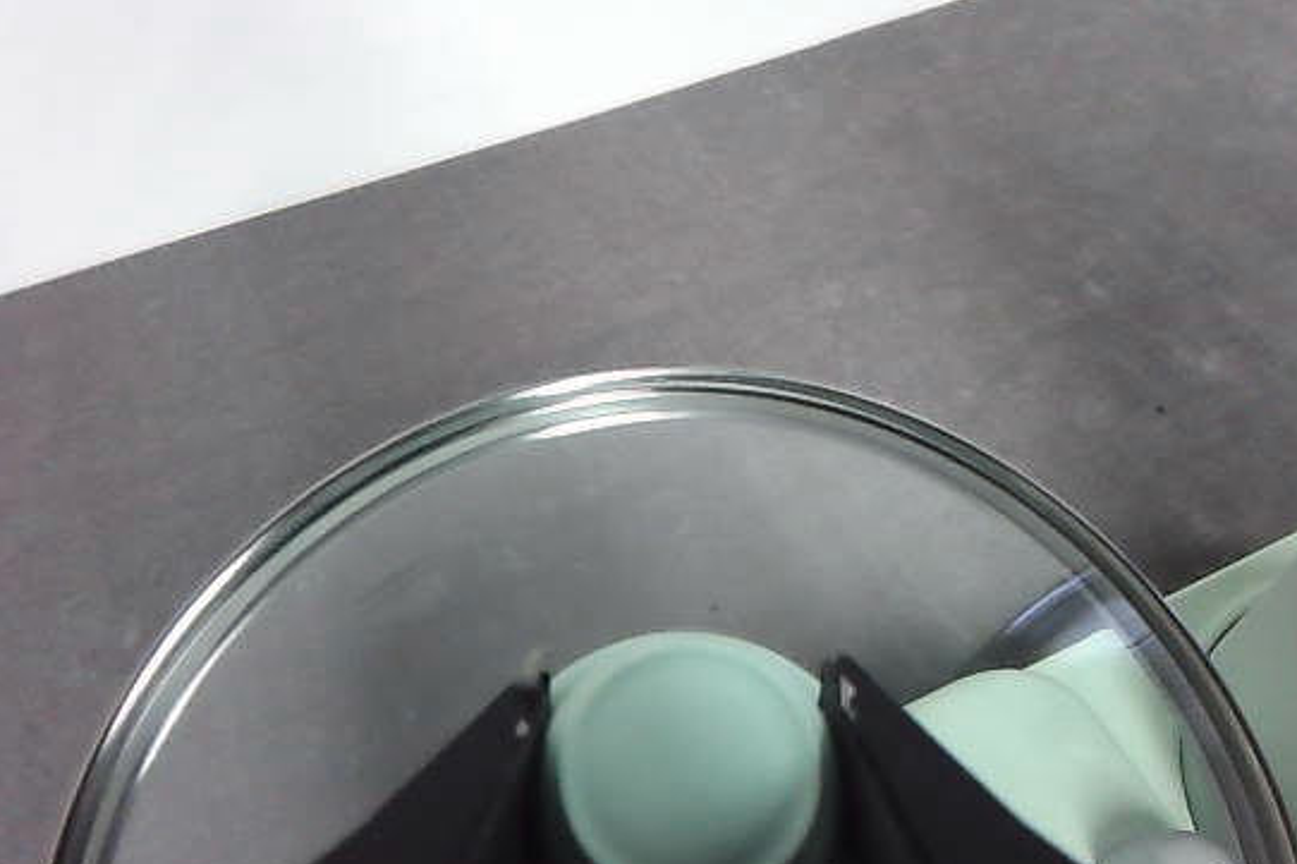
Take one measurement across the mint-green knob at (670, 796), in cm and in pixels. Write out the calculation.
Real span ≈ 2.7 cm
Opposite edges: (544, 796), (831, 796)
Span in pixels = 831 - 544 = 287 px
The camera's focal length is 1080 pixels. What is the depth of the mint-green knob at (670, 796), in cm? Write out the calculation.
Distance = focal length * real span / span in pixels = 1080 * 2.7 / 287 = 10.2 cm
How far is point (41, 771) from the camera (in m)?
0.39
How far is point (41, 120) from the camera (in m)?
0.45
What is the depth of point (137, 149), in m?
0.48
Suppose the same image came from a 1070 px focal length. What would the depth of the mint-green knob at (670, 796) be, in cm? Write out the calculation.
Distance = focal length * real span / span in pixels = 1070 * 2.7 / 287 = 10.1 cm
